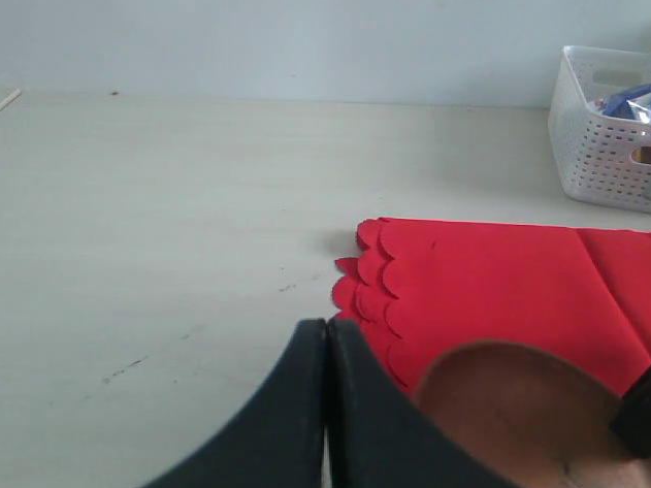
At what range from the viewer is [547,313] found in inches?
14.07

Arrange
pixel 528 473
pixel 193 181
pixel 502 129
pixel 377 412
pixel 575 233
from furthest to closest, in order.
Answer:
pixel 502 129, pixel 193 181, pixel 575 233, pixel 528 473, pixel 377 412

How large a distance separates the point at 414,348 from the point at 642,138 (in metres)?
0.28

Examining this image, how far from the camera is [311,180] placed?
1.599ft

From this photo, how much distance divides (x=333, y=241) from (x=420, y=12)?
314mm

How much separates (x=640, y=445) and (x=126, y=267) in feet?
1.11

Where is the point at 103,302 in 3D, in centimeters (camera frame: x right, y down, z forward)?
(-15.2, 4.0, 35.4)

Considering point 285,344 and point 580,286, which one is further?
point 580,286

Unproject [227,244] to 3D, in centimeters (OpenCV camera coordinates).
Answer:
(-7.9, 0.0, 40.7)

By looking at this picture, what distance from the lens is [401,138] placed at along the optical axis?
0.56m

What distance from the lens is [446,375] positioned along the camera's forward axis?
0.29 m

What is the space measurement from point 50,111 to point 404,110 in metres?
0.41

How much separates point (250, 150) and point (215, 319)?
237 mm

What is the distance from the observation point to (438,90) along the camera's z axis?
621 mm

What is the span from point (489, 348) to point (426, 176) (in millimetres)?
240

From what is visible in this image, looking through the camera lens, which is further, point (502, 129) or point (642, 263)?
point (502, 129)

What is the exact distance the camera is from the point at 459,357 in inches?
11.60

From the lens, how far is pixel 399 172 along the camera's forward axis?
0.50 meters

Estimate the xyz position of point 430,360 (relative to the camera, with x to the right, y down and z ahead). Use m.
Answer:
(0.065, 0.072, 0.319)

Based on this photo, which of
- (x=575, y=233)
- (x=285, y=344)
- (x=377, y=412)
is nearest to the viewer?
(x=377, y=412)

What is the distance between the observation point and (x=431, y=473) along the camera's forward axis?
6.3 cm

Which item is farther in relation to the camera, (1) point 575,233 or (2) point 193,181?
(2) point 193,181

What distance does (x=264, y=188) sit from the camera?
1.552ft
